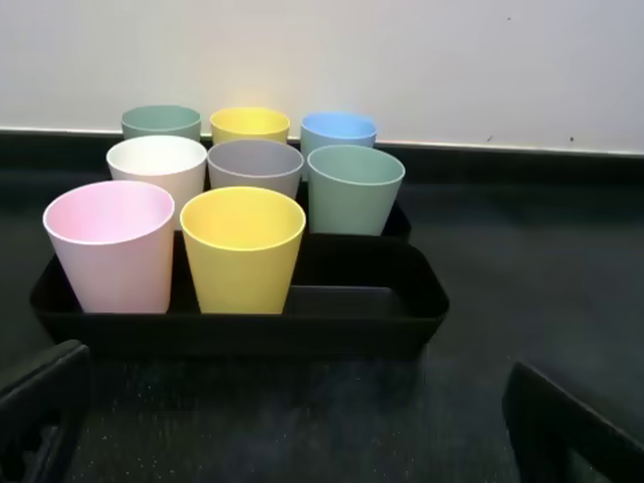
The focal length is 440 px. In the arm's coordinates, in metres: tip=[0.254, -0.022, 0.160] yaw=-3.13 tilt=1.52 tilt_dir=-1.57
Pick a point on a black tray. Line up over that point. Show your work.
Black tray: at (368, 303)
Where the gripper would land: below the image
Offset right in the image: about 0.066 m
Offset up in the image: about 0.210 m
Image right, in the arm's axes = (cos(yaw), sin(yaw)) = (cos(-3.13), sin(-3.13)) = (-1.000, -0.012)
Image up, in the arm's axes = (-sin(yaw), cos(yaw)) = (0.012, -1.000)
Move = offset right * image right + offset up * image up = 0.066 * (-1.000, -0.012) + 0.210 * (0.012, -1.000) = (-0.063, -0.211) m
Goal = tip + move = (0.254, -0.022) + (-0.063, -0.211) = (0.191, -0.233) m
Distance to move = sqrt((-0.063)^2 + (-0.211)^2) = 0.220 m
Lined up before moving (within 0.02 m)? 0.220 >= 0.02, so no
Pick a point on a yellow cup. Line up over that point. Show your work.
Yellow cup: at (242, 220)
Where the gripper would land: below the image
Offset right in the image: about -0.032 m
Offset up in the image: about 0.195 m
Image right, in the arm's axes = (cos(yaw), sin(yaw)) = (cos(-3.13), sin(-3.13)) = (-1.000, -0.012)
Image up, in the arm's axes = (-sin(yaw), cos(yaw)) = (0.012, -1.000)
Move = offset right * image right + offset up * image up = -0.032 * (-1.000, -0.012) + 0.195 * (0.012, -1.000) = (0.034, -0.195) m
Goal = tip + move = (0.254, -0.022) + (0.034, -0.195) = (0.288, -0.217) m
Distance to move = sqrt(0.034^2 + (-0.195)^2) = 0.198 m
Lined up before moving (within 0.02 m)? 0.198 >= 0.02, so no
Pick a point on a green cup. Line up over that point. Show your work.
Green cup: at (346, 183)
Where the gripper would land: below the image
Offset right in the image: about 0.040 m
Offset up in the image: about 0.242 m
Image right, in the arm's axes = (cos(yaw), sin(yaw)) = (cos(-3.13), sin(-3.13)) = (-1.000, -0.012)
Image up, in the arm's axes = (-sin(yaw), cos(yaw)) = (0.012, -1.000)
Move = offset right * image right + offset up * image up = 0.040 * (-1.000, -0.012) + 0.242 * (0.012, -1.000) = (-0.037, -0.242) m
Goal = tip + move = (0.254, -0.022) + (-0.037, -0.242) = (0.217, -0.264) m
Distance to move = sqrt((-0.037)^2 + (-0.242)^2) = 0.245 m
Lined up before moving (within 0.02 m)? 0.245 >= 0.02, so no
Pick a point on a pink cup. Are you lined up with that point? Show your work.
Pink cup: at (108, 220)
Where the gripper would land: below the image
Offset right in the image: about -0.121 m
Offset up in the image: about 0.185 m
Image right, in the arm's axes = (cos(yaw), sin(yaw)) = (cos(-3.13), sin(-3.13)) = (-1.000, -0.012)
Image up, in the arm's axes = (-sin(yaw), cos(yaw)) = (0.012, -1.000)
Move = offset right * image right + offset up * image up = -0.121 * (-1.000, -0.012) + 0.185 * (0.012, -1.000) = (0.123, -0.184) m
Goal = tip + move = (0.254, -0.022) + (0.123, -0.184) = (0.377, -0.206) m
Distance to move = sqrt(0.123^2 + (-0.184)^2) = 0.221 m
Lined up (within 0.02 m)? 0.221 >= 0.02, so no
